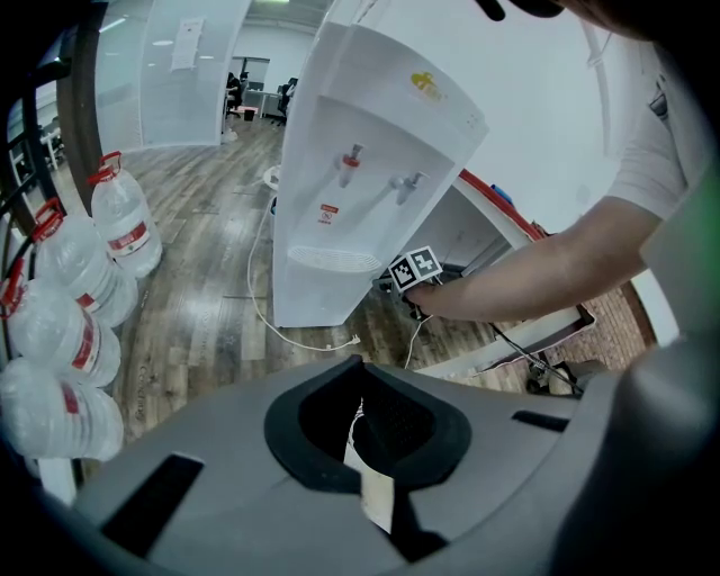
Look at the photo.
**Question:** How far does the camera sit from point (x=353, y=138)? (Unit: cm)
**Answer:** It's roughly 19.9 centimeters from the lens.

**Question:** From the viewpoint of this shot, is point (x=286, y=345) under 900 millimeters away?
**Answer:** Yes.

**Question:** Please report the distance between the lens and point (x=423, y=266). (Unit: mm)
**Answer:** Looks like 330 millimeters.

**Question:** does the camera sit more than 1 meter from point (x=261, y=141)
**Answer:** Yes.

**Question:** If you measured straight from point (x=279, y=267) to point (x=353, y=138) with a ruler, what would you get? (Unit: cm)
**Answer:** About 29.8 centimeters apart.

